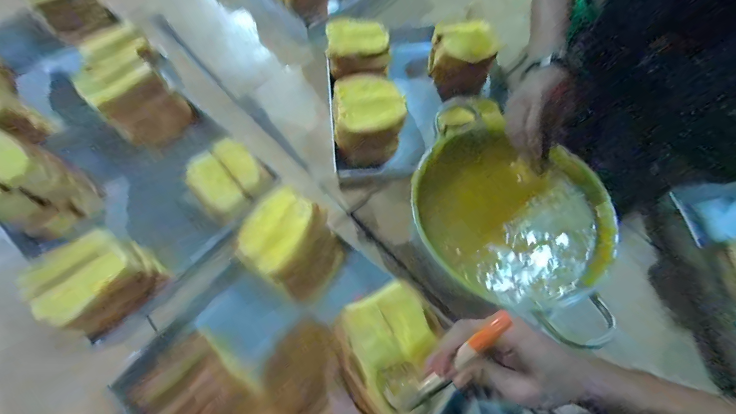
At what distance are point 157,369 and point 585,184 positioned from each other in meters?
0.725

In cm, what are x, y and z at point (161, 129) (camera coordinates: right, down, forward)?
(-44.9, -16.8, 69.2)

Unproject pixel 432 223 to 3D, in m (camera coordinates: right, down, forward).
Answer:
(0.096, 0.025, 0.475)

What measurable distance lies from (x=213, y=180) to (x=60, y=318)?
11.62 inches

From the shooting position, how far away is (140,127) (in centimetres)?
66.6

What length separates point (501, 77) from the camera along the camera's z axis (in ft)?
2.584

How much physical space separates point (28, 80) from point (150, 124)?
0.446 meters

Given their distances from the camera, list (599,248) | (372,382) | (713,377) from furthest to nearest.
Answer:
(713,377) > (599,248) > (372,382)

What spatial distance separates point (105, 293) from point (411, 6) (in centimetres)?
112.9

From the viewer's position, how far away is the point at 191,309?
24.18 inches

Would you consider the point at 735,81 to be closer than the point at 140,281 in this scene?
No

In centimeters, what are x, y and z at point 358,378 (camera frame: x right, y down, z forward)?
(-0.9, 17.5, 32.4)

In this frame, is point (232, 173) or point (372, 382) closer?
point (372, 382)

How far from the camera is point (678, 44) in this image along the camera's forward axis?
62.9 centimetres

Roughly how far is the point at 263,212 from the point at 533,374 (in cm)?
42.0

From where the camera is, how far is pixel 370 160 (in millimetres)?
645

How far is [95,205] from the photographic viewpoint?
661mm

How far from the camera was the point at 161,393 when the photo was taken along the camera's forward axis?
1.595 feet

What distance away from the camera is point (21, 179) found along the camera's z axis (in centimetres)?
56.2

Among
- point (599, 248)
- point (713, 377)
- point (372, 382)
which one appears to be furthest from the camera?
point (713, 377)

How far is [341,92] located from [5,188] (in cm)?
60.1

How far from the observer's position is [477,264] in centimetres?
46.4
